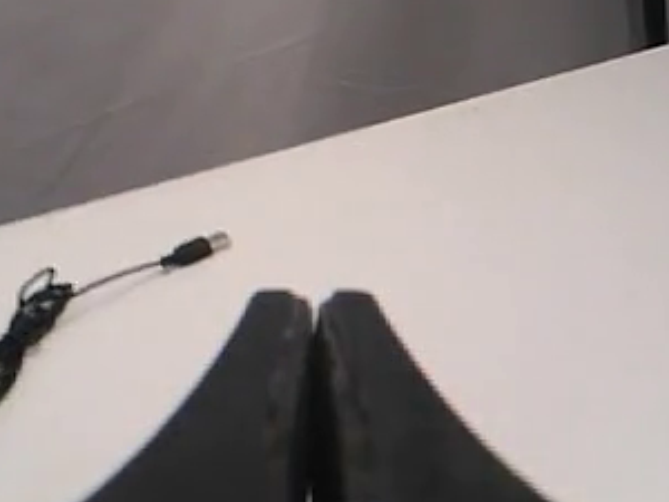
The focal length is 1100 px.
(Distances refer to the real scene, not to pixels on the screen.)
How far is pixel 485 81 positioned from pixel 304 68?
0.188m

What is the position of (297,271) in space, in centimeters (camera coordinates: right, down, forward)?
(-1.9, 1.0, 57.8)

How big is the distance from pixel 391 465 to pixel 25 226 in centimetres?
64.0

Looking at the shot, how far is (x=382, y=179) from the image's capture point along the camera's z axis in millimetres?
637

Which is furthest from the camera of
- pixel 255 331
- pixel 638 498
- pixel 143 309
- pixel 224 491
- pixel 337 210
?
pixel 337 210

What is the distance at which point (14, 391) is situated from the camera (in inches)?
21.47

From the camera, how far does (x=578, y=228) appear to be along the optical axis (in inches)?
21.76

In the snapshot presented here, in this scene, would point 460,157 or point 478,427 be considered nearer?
point 478,427

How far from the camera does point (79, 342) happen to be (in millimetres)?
568

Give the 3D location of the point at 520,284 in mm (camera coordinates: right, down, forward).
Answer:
(87, 15, 526)

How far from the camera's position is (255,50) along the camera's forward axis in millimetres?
1050

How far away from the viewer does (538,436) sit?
443mm

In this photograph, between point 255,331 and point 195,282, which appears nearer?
point 255,331

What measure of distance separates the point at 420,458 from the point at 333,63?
39.70 inches

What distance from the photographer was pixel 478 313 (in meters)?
0.514

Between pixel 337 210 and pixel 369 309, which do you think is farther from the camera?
pixel 337 210

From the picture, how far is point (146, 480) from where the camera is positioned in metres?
0.079

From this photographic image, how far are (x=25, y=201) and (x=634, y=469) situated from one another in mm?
788

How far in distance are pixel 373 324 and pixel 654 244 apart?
17.53 inches

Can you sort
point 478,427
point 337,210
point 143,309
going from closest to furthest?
1. point 478,427
2. point 143,309
3. point 337,210

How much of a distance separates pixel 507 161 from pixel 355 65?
48.1 cm

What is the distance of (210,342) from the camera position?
1.782 ft

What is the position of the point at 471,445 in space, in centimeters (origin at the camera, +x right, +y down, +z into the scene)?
(1.0, 1.5, 8.7)
